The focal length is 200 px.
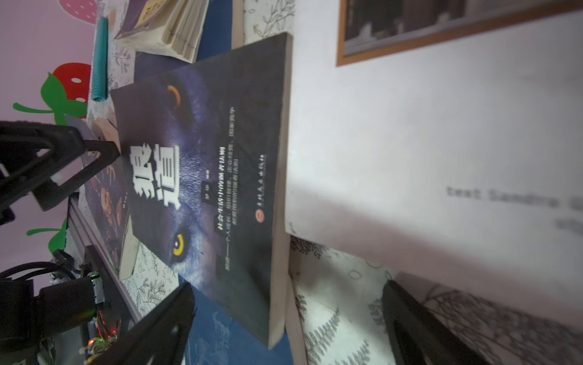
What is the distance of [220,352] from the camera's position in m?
0.155

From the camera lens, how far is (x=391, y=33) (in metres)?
0.063

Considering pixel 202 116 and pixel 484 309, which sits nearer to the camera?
pixel 484 309

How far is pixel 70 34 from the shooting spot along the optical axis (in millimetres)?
431

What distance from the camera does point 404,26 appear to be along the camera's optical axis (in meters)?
0.061

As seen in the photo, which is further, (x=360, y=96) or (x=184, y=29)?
(x=184, y=29)

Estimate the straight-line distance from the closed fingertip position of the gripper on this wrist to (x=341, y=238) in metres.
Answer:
0.041

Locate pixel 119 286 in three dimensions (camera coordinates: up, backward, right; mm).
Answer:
(-147, -296, -246)

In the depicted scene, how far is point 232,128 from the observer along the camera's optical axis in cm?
12.0

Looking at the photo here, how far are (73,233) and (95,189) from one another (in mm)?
259

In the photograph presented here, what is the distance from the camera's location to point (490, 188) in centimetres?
5.1

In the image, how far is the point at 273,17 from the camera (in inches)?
5.68

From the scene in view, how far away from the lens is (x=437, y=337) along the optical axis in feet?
0.206

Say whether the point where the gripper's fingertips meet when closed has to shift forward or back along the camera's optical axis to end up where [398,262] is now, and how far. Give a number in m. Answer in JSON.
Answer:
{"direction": "back", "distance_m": 0.030}

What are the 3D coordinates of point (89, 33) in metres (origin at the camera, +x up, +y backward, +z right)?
(0.302, -0.452, -0.442)

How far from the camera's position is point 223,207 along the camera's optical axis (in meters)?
0.128

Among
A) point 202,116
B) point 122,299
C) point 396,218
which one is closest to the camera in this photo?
point 396,218

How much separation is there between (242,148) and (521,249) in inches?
4.32

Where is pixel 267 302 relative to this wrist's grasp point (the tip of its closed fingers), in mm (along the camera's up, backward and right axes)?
(-12, -14, -10)

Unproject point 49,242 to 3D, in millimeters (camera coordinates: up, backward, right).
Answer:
(-145, -490, -574)

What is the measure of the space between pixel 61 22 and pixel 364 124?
665 mm

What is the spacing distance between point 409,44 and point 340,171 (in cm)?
4.1

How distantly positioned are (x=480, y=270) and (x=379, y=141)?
0.135 ft

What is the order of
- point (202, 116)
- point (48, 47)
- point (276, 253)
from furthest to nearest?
point (48, 47)
point (202, 116)
point (276, 253)

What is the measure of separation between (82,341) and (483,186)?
18.58 inches

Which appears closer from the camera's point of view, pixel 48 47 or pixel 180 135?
pixel 180 135

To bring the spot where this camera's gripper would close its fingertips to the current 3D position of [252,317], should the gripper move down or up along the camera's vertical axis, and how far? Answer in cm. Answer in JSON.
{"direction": "down", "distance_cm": 2.4}
